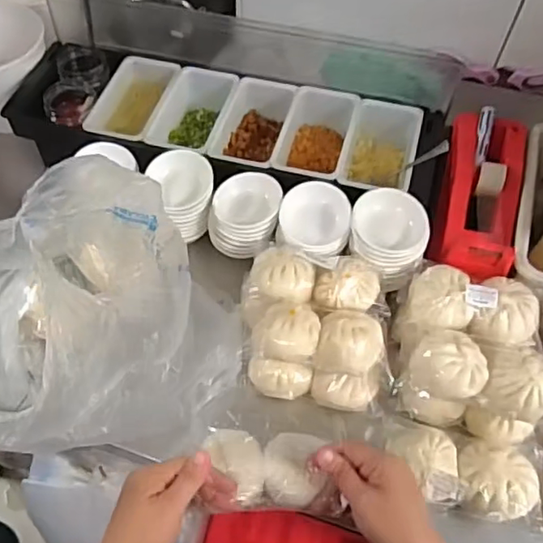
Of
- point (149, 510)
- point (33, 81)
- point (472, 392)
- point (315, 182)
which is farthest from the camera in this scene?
point (33, 81)

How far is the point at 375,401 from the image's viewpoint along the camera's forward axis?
1.744ft

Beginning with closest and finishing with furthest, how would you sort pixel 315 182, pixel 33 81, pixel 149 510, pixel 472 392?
pixel 149 510, pixel 472 392, pixel 315 182, pixel 33 81

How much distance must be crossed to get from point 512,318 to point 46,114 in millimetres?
547

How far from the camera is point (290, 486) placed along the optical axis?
1.491ft

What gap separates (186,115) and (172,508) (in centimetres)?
48.6

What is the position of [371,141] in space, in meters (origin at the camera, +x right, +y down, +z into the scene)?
(0.118, -0.154, 0.703)

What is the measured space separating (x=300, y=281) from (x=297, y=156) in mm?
197

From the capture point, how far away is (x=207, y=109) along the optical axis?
732 mm

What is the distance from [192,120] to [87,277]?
0.391 metres

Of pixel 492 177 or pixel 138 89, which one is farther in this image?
pixel 138 89

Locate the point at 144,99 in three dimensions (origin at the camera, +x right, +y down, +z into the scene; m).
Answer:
(-0.157, -0.211, 0.708)

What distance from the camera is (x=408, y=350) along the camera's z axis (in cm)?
53.8

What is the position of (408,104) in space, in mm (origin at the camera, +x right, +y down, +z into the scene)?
(156, -191, 688)

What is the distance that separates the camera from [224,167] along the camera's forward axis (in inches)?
24.29

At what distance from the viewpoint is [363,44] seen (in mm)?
666

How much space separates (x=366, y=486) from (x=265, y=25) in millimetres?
529

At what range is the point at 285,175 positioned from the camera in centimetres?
61.3

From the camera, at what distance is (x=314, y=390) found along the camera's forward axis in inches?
21.27

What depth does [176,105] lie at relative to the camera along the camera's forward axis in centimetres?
69.4

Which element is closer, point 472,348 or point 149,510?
point 149,510

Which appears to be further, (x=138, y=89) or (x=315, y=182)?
(x=138, y=89)

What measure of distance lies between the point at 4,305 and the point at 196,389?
0.201 metres
